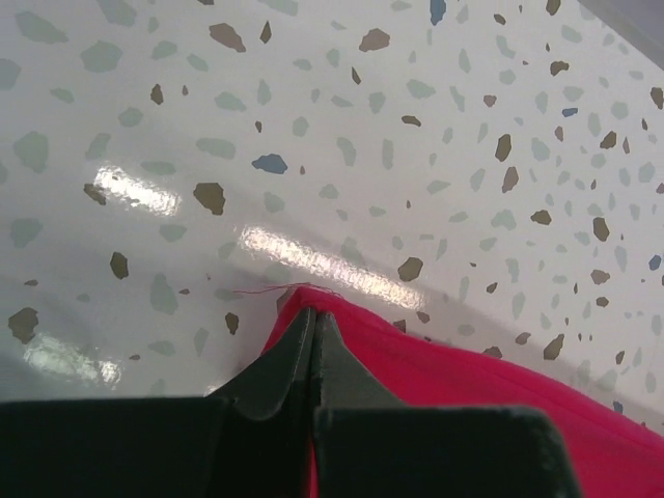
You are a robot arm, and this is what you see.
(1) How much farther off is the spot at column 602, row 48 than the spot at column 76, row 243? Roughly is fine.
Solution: 114 millimeters
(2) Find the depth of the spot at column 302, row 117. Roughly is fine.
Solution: 237 millimeters
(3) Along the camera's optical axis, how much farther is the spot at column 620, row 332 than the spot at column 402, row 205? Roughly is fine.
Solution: 70 millimeters
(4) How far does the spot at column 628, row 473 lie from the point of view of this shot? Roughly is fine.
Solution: 298 millimeters
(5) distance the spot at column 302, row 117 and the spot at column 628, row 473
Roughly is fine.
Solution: 345 millimeters
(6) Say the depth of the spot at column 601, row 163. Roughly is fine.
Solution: 318 millimeters
